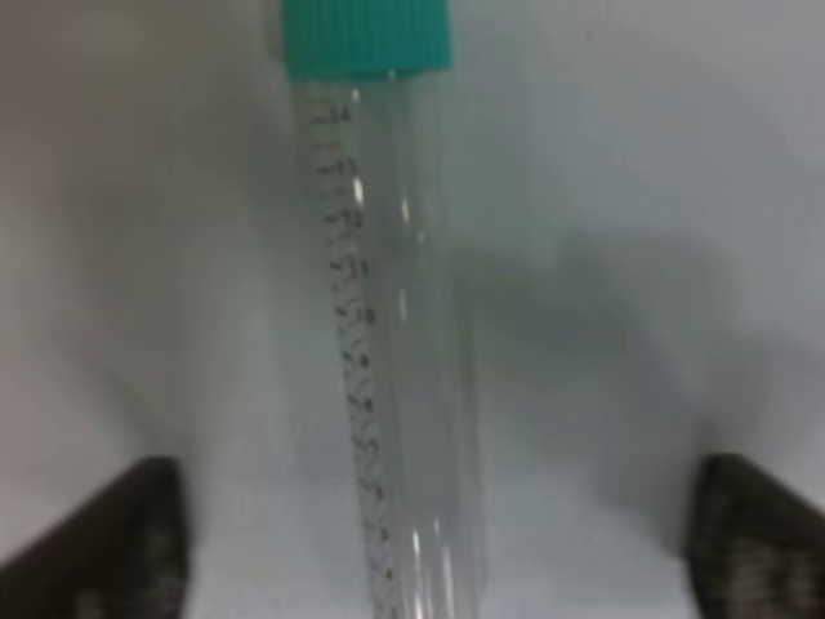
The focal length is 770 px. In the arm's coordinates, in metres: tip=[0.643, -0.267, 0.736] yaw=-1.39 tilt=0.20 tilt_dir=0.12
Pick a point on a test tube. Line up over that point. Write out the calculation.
Test tube: at (400, 324)
Where the gripper would land: (437, 489)
Gap right in the image ≈ -0.005 m
Gap up in the image ≈ 0.027 m
Image right, in the arm's axes = (cos(yaw), sin(yaw)) = (cos(-1.39), sin(-1.39)) = (0.180, -0.984)
Image up, in the arm's axes = (-sin(yaw), cos(yaw)) = (0.984, 0.180)
Move = gap right × image right + gap up × image up = -0.005 × (0.180, -0.984) + 0.027 × (0.984, 0.180) = (0.026, 0.010) m
New position = tip + move = (0.643, -0.267) + (0.026, 0.010) = (0.669, -0.257) m
Length of the move = √(0.026² + 0.010²) = 0.028 m
Lined up before the move (within 0.02 m)? 0.028 ≥ 0.02, so no
